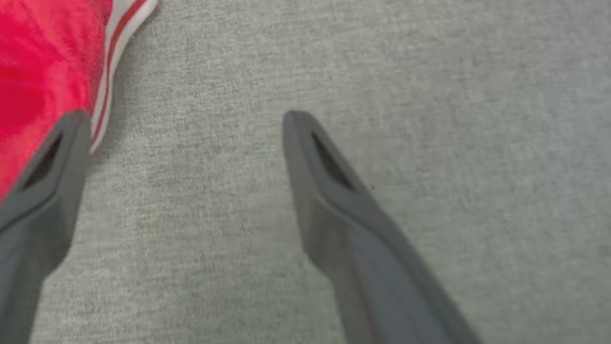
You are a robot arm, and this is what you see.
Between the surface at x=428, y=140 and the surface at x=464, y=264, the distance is 4 cm.
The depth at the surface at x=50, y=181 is 8 cm.
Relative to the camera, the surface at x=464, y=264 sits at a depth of 16 cm.
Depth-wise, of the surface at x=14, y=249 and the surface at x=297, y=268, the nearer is the surface at x=14, y=249.
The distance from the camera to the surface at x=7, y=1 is 13 cm.
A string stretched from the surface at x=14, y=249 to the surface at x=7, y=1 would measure 11 cm.
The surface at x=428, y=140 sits 17 cm from the camera.
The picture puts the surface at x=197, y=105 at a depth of 16 cm.
